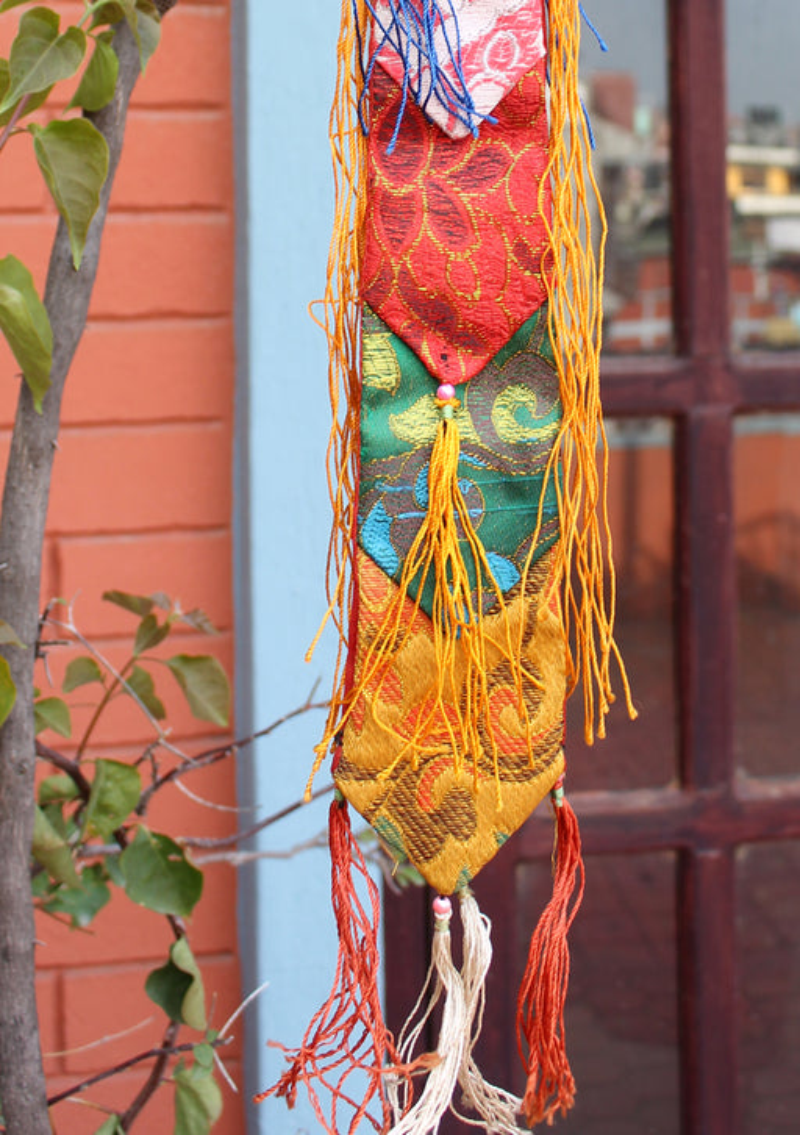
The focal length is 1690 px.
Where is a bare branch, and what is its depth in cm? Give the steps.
Position in the image: (222, 754)
Endpoints: (136, 807), (327, 702)
Size in the image = √((327 − 136)² + (807 − 702)²) = 218 px
Real size ≈ 12.8 cm
Distance = focal length × real size ÷ size in the image = 1690 × 12.8 ÷ 218 = 99.2 cm
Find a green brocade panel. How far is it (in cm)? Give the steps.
Position in the image: (486, 451)
Endpoints: (430, 613), (539, 310)
Size in the image = √((539 − 430)² + (613 − 310)²) = 322 px
Real size ≈ 15.6 cm
Distance = focal length × real size ÷ size in the image = 1690 × 15.6 ÷ 322 = 81.9 cm
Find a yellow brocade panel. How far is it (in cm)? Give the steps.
Position in the image: (432, 780)
Endpoints: (422, 874), (550, 549)
Size in the image = √((550 − 422)² + (874 − 549)²) = 349 px
Real size ≈ 17.0 cm
Distance = focal length × real size ÷ size in the image = 1690 × 17.0 ÷ 349 = 82.3 cm
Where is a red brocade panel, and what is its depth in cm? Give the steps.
Position in the image: (457, 227)
Endpoints: (447, 380), (532, 71)
Size in the image = √((532 − 447)² + (380 − 71)²) = 320 px
Real size ≈ 15.4 cm
Distance = focal length × real size ÷ size in the image = 1690 × 15.4 ÷ 320 = 81.3 cm
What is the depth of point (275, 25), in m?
1.118
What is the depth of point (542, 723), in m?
0.830
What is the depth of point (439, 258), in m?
0.807
